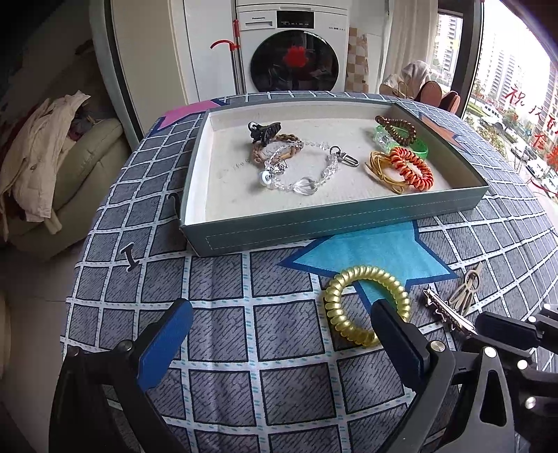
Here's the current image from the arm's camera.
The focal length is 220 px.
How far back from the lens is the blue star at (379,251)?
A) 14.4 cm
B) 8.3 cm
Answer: A) 14.4 cm
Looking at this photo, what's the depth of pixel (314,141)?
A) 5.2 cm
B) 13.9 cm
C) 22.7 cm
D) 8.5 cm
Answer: C) 22.7 cm
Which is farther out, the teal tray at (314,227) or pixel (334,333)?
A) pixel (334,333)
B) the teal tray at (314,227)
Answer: B) the teal tray at (314,227)
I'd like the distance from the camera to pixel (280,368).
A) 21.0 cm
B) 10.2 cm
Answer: B) 10.2 cm
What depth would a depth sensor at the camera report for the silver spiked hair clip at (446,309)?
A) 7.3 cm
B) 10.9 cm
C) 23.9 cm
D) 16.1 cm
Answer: B) 10.9 cm
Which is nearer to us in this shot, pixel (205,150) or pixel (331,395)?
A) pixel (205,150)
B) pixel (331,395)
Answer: B) pixel (331,395)
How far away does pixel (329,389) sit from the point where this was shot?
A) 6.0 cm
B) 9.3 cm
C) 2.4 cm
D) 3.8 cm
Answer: B) 9.3 cm
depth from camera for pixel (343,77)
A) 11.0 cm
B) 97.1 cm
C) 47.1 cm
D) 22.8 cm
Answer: B) 97.1 cm
